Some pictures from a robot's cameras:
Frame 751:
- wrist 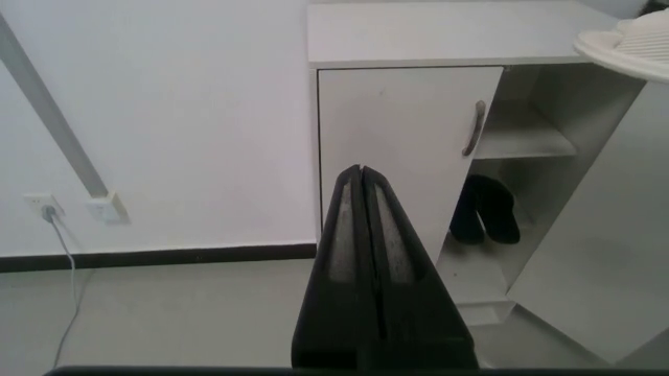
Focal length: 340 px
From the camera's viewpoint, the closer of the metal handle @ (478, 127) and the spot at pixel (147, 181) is the metal handle @ (478, 127).
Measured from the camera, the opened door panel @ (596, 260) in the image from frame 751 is 67 cm away.
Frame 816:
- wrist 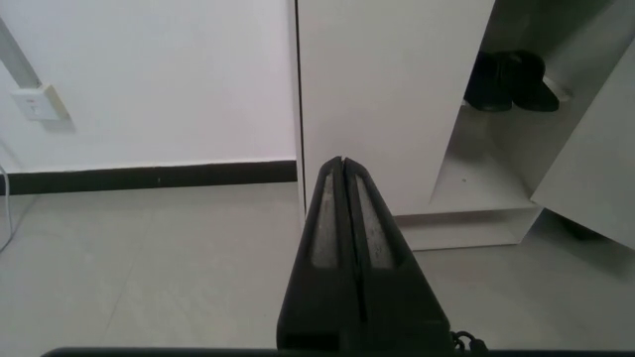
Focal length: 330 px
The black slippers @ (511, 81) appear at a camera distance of 59 cm.
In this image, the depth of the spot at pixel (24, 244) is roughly 78 cm.
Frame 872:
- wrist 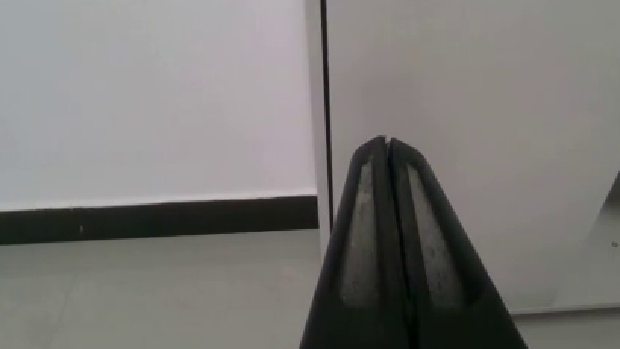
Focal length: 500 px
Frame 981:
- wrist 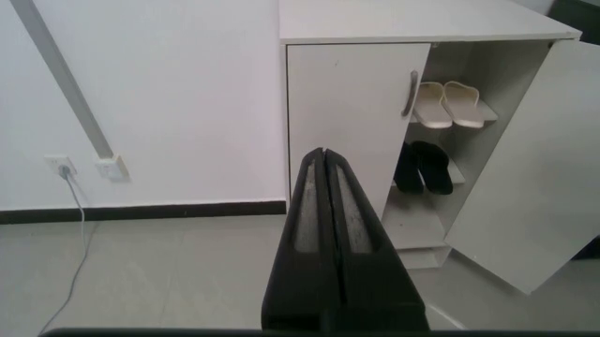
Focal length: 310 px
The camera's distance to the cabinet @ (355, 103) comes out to 58 cm.
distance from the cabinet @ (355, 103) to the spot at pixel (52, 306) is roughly 110 cm
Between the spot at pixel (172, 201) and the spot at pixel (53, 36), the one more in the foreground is the spot at pixel (53, 36).
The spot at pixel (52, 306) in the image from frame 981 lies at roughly 96 cm from the camera.
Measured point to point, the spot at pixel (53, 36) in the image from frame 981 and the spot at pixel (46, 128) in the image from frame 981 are 30 cm apart.
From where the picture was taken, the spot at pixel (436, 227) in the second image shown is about 77 cm away.
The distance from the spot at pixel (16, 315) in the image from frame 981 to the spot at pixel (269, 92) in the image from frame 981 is 102 cm.
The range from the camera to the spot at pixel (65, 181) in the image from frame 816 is 87 cm.
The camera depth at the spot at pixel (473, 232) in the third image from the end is 76 cm.
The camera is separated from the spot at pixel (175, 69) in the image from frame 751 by 70 cm.
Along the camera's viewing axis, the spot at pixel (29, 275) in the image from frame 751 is 108 cm out.
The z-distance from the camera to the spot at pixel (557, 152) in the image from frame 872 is 37 cm.
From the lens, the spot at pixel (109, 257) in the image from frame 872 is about 80 cm away.
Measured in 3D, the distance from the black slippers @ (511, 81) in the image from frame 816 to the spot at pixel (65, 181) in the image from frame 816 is 108 cm.
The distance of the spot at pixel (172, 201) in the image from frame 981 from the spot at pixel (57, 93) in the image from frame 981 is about 48 cm.
